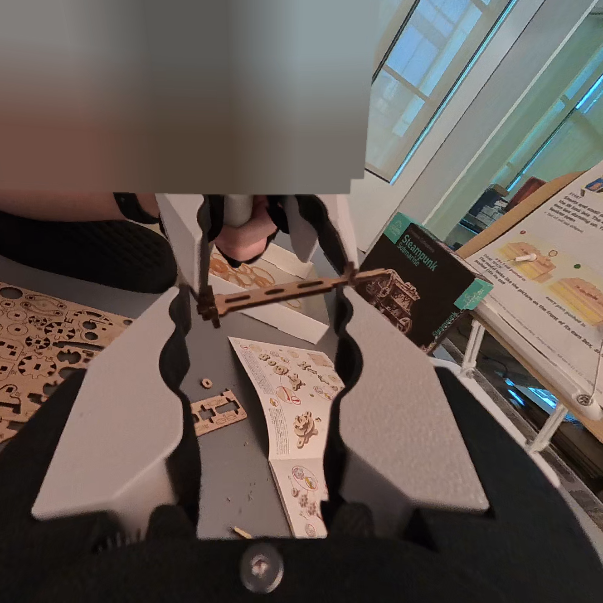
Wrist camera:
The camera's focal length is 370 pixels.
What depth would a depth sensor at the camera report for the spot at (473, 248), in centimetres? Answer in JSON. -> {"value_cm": 57.2}
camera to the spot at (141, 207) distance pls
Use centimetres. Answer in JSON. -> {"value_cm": 27.9}
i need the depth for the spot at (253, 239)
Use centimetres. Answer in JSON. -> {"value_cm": 25.8}
